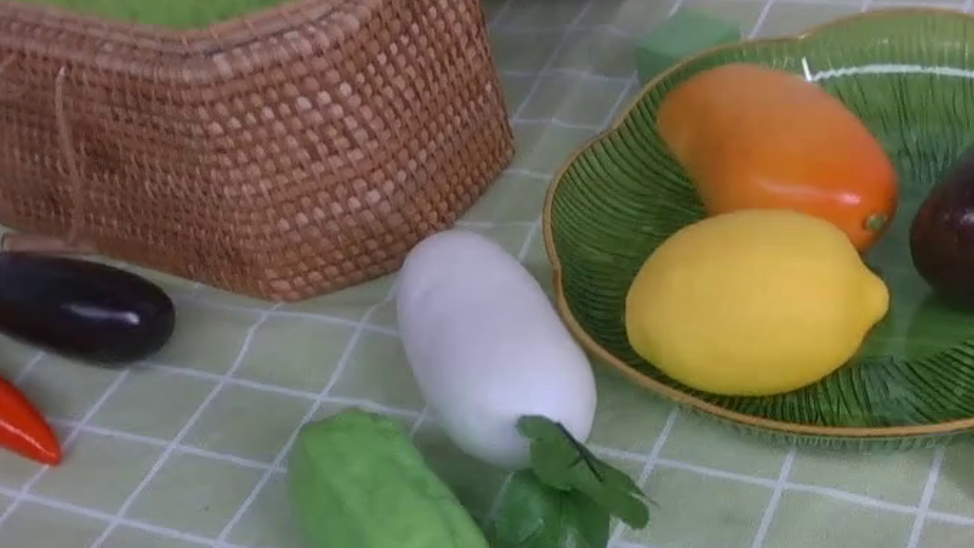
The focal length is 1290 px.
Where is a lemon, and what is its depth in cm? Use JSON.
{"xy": [757, 299], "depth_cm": 43.0}
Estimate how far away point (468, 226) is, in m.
0.58
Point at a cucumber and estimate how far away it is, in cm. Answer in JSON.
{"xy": [395, 535], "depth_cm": 40.3}
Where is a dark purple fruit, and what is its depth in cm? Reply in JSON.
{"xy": [83, 309], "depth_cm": 52.8}
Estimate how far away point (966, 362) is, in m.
0.48
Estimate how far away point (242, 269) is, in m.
0.55
